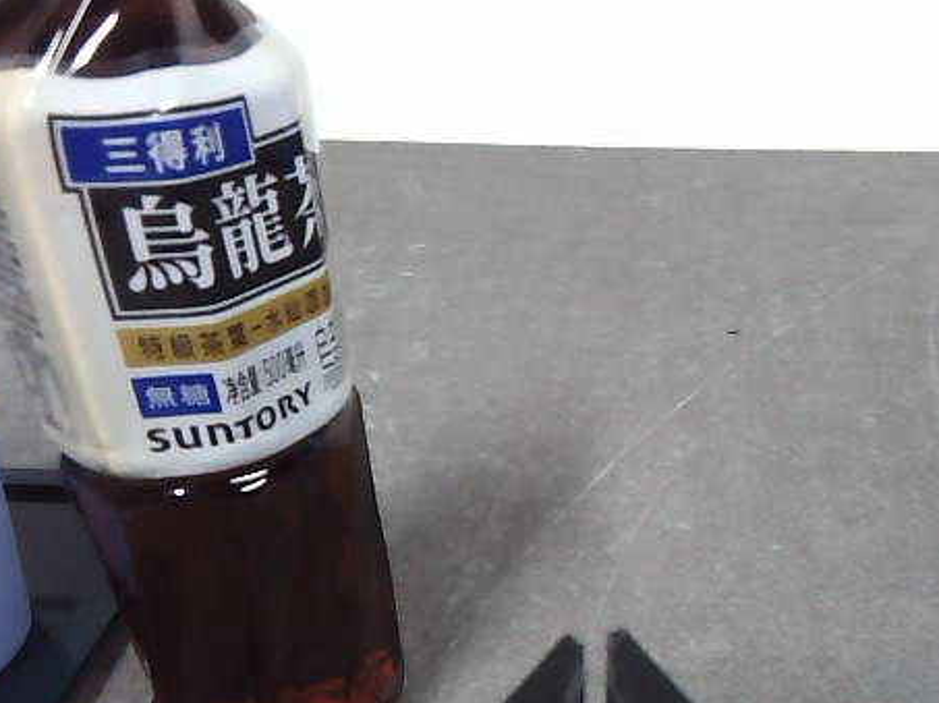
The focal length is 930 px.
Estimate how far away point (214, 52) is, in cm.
15.5
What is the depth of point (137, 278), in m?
0.16
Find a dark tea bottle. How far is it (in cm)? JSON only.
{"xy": [121, 117], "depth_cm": 14.6}
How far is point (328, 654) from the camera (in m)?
0.22
